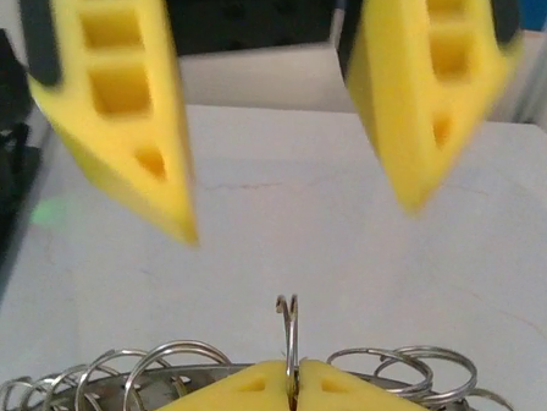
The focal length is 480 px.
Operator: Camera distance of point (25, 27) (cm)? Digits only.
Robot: 9.0
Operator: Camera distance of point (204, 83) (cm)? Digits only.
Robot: 69.9
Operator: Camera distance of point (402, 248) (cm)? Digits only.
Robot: 45.0
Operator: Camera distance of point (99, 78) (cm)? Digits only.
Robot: 9.1
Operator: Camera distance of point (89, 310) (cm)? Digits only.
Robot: 34.3
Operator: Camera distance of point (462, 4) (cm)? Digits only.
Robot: 10.0
